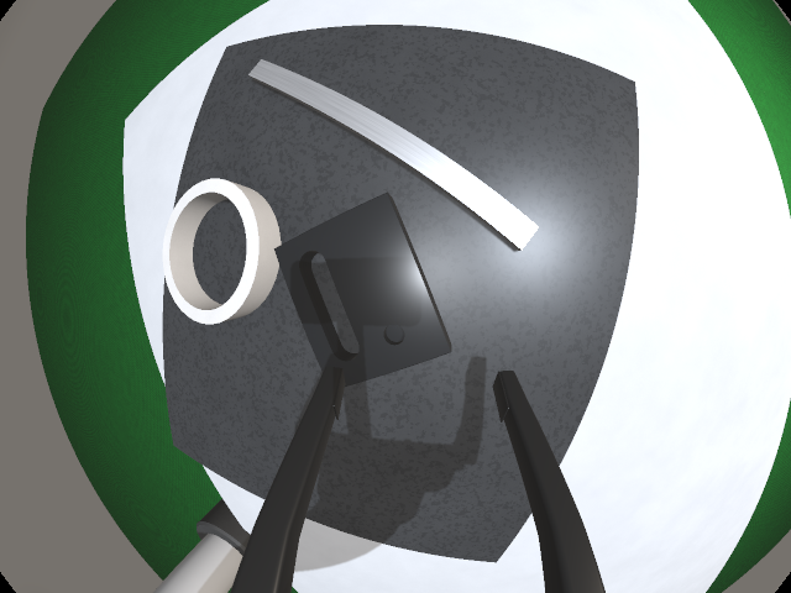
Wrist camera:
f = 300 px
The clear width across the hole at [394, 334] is 1.1 centimetres.
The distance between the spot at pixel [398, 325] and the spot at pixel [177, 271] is 16.3 centimetres.
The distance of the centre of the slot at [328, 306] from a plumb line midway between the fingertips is 6.0 centimetres.
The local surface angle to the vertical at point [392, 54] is 90°.
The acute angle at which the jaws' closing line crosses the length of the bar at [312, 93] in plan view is 36°.
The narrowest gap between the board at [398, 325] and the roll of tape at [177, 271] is 0.4 centimetres.
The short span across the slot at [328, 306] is 1.6 centimetres.
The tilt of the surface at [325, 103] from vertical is 89°.
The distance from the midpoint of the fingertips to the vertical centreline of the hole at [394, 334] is 2.2 centimetres.
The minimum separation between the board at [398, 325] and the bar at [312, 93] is 2.0 centimetres.
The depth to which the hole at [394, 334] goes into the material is 0.6 centimetres.
